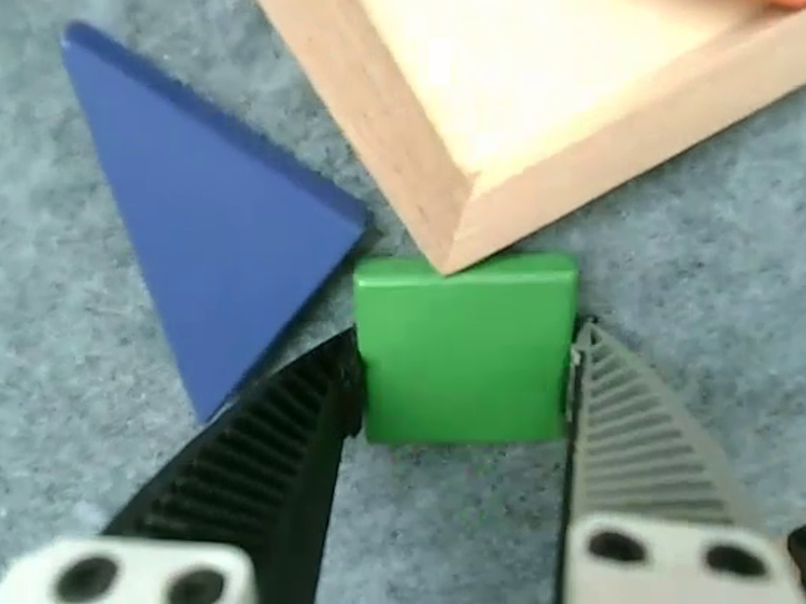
Query: Measure the width of the green square at [464, 346] from the image. In inches, please.
Result: roughly 1.3 inches
Query: how far is the square wooden tray at [376, 118] from the dark blue triangle at [214, 236] in real life
In inches, please.
Result: roughly 1.1 inches
